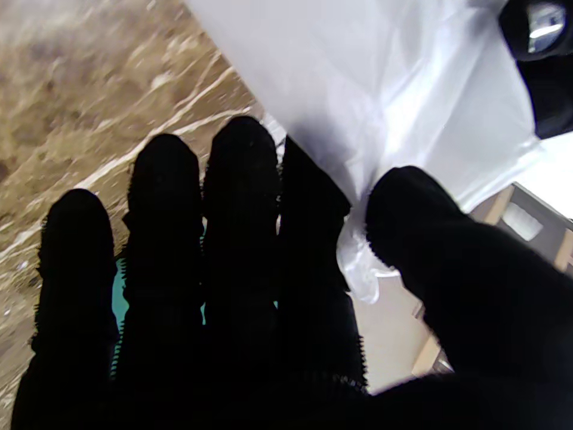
<question>Depth to the spot at 234,206, please. I need it in cm. Round it. Spell it out.</question>
<answer>Eight centimetres.</answer>
<question>How far away from the viewer does the spot at 530,339 sit, in cm? Round it. Spell it out.</question>
<answer>Five centimetres.</answer>
<question>Out of the spot at 569,226 and the spot at 184,135, which one is the farther away?</question>
<answer>The spot at 569,226.</answer>
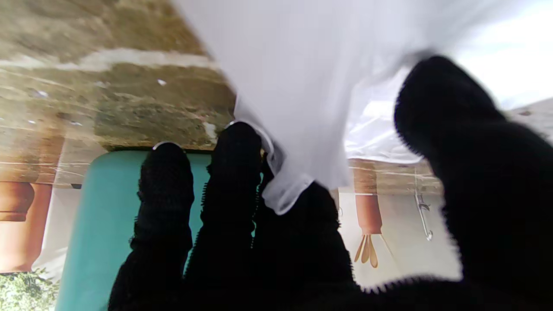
<question>Depth to the white fabric at 302,86, please. I need it in cm. Round it. Spell it out.</question>
<answer>Eight centimetres.</answer>
<question>How far away from the viewer does the spot at 378,271 sit, in cm? Round it. Spell it out.</question>
<answer>Fifty-nine centimetres.</answer>
<question>Out of the spot at 46,233 and the spot at 238,185, which one is the farther away?</question>
<answer>The spot at 46,233.</answer>
